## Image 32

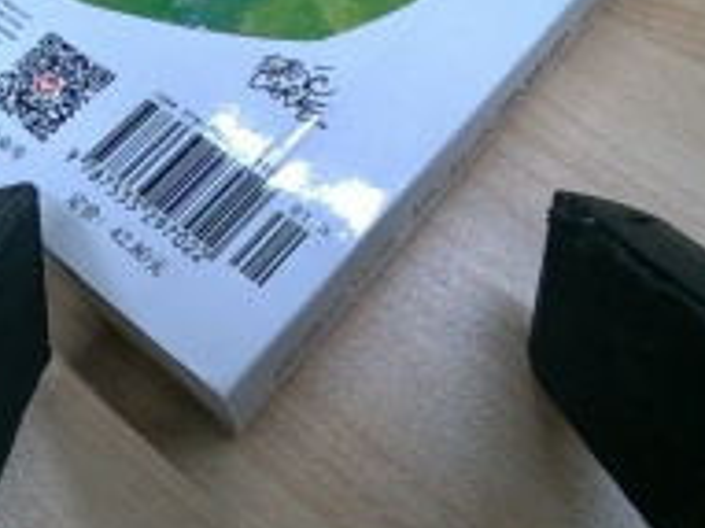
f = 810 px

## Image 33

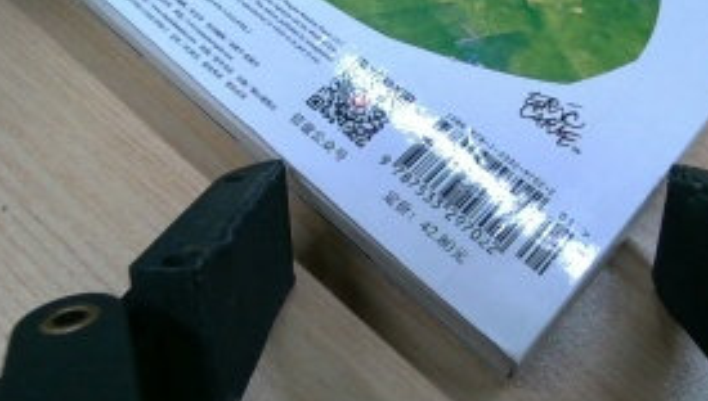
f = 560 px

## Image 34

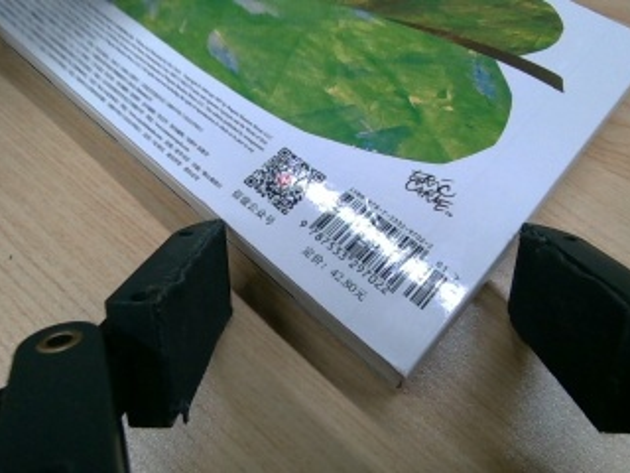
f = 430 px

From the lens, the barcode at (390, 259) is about 0.082 m away.
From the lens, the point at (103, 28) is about 0.132 m away.
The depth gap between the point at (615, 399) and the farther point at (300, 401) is 0.032 m.
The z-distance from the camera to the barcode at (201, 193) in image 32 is 0.090 m.
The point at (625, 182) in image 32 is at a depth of 0.123 m.
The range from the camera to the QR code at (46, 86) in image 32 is 0.096 m.
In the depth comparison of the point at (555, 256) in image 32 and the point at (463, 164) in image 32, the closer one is the point at (555, 256) in image 32.
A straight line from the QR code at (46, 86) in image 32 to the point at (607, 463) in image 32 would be 0.077 m long.
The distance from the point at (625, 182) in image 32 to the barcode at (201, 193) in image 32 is 0.065 m.
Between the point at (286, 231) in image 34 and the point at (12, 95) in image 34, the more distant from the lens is the point at (12, 95) in image 34.
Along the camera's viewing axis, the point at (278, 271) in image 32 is 0.087 m out.
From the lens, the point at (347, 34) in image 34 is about 0.114 m away.
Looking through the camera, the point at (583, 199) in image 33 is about 0.079 m away.
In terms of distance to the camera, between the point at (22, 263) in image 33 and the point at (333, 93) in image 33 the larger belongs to the point at (22, 263) in image 33.
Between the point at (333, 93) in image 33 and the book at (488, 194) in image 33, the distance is 0.031 m.
